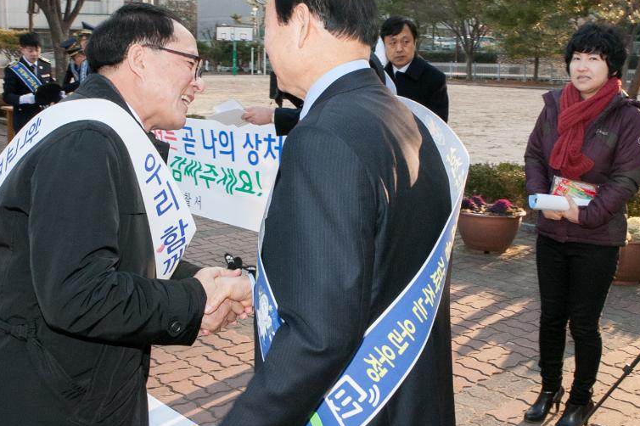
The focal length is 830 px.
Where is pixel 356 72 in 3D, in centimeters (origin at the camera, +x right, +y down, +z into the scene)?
(8, -30, 176)

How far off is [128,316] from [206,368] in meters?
3.29

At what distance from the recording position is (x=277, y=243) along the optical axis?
1621 mm

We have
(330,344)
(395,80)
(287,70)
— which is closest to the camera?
(330,344)

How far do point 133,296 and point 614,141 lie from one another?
2914mm

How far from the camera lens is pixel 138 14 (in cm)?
221

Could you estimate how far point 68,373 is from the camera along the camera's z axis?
1892 mm

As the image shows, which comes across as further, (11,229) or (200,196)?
(200,196)

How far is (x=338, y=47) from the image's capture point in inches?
69.4

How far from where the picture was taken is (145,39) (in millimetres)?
2177

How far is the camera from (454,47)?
6914 centimetres

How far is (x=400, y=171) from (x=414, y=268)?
219mm

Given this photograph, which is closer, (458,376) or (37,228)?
(37,228)

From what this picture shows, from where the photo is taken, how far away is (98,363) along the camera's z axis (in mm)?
1931

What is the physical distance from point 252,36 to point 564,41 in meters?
57.4

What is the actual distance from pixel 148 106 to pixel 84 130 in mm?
360

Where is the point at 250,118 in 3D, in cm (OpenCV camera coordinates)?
(-46, -63, 549)

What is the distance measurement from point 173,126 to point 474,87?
1682 inches

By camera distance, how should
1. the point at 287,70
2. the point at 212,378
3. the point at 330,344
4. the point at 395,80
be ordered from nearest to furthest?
the point at 330,344
the point at 287,70
the point at 212,378
the point at 395,80

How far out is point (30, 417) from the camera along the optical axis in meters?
1.89

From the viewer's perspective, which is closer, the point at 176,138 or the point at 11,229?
the point at 11,229

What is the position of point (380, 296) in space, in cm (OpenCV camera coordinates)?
(12, 17, 169)

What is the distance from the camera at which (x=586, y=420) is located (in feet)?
14.2
